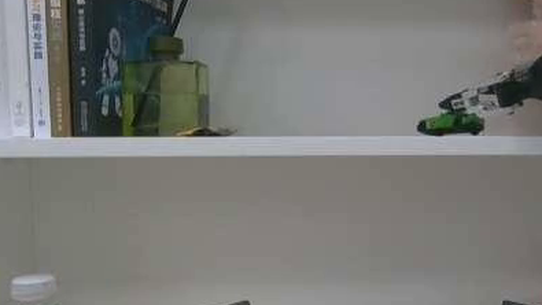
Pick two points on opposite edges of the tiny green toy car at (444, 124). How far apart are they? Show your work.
True span ≈ 7.5 cm
Edge pixels: (419, 124), (483, 124)
Span in pixels = 483 - 419 = 64 px
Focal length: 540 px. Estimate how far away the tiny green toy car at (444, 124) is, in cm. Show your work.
Depth = focal length * true span / span in pixels = 540 * 7.5 / 64 = 63.3 cm
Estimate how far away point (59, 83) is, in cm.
55.1
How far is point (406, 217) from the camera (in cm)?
78.1
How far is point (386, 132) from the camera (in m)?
0.77
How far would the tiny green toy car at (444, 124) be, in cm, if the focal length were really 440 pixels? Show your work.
Depth = focal length * true span / span in pixels = 440 * 7.5 / 64 = 51.6 cm
